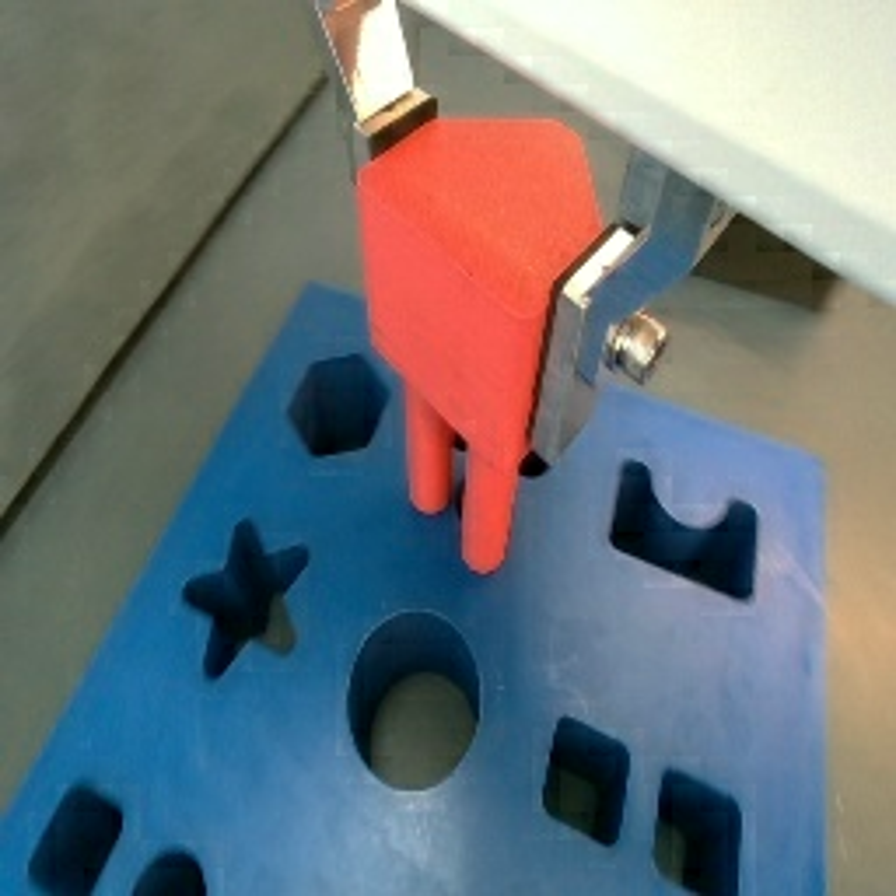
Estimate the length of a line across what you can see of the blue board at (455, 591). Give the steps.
Physical size ~ 24.1 cm
Edges: (134, 591), (820, 591)
Apparent size = 820 - 134 = 686 px
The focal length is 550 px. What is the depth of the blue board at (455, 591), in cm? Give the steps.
Distance from the camera = focal length * physical size / apparent size = 550 * 24.1 / 686 = 19.3 cm
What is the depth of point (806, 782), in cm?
16.1
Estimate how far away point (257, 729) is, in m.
0.174
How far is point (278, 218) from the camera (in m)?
0.364
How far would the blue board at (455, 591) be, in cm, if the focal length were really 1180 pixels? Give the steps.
Distance from the camera = focal length * physical size / apparent size = 1180 * 24.1 / 686 = 41.5 cm
